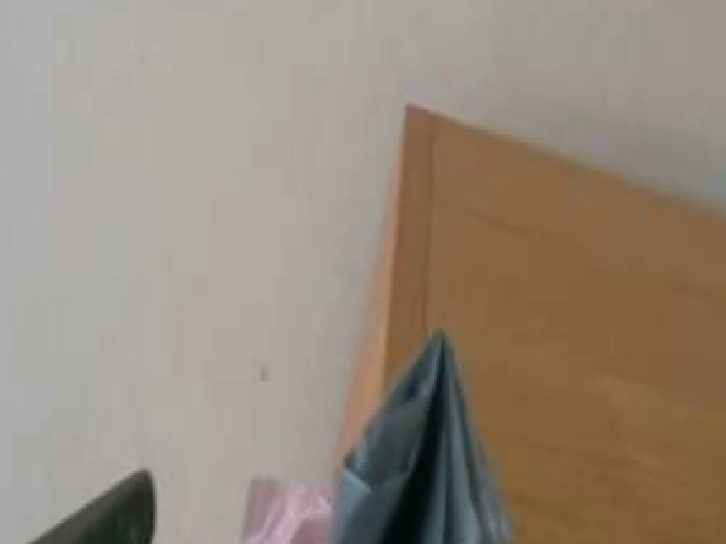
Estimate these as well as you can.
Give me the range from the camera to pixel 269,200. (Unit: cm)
~43.1 centimetres

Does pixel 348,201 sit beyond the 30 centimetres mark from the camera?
yes

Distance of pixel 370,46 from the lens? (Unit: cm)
~39.8 centimetres

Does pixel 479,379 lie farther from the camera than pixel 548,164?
no

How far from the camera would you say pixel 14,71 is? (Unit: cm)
~41.8 centimetres

